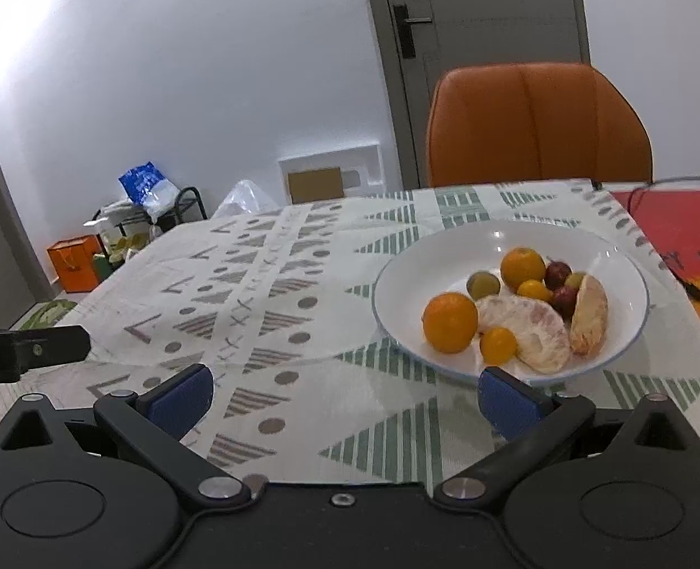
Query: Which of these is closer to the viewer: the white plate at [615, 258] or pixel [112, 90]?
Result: The white plate at [615, 258] is closest.
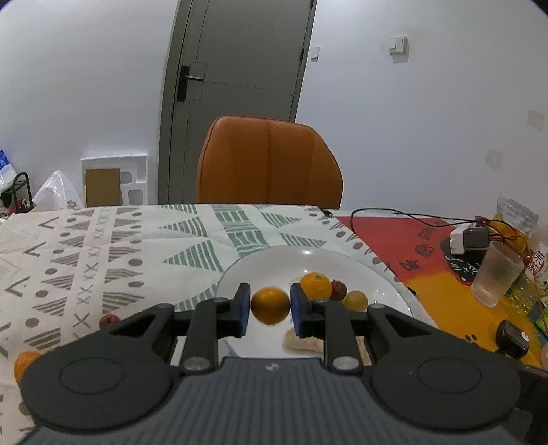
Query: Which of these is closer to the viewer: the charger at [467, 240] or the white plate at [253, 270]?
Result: The white plate is closest.
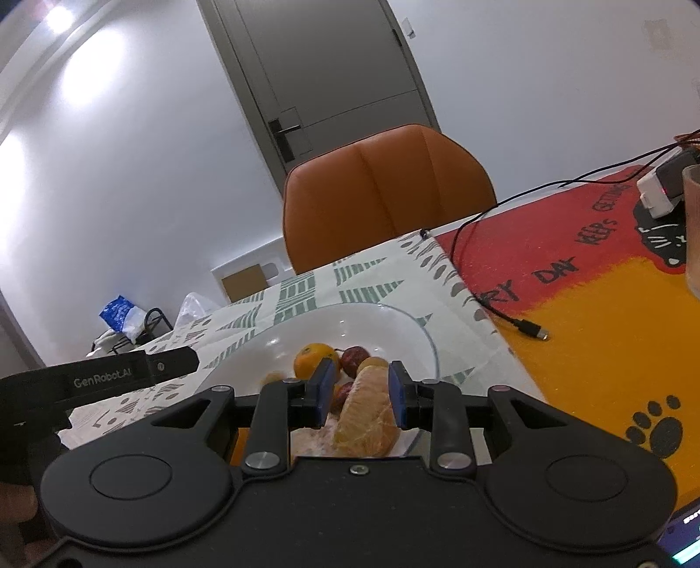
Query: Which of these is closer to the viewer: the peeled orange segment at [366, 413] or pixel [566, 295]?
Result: The peeled orange segment at [366, 413] is closest.
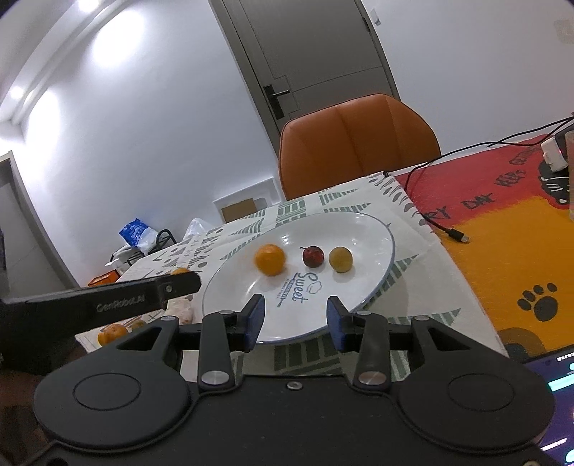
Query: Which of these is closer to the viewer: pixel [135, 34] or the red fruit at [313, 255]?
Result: The red fruit at [313, 255] is closest.
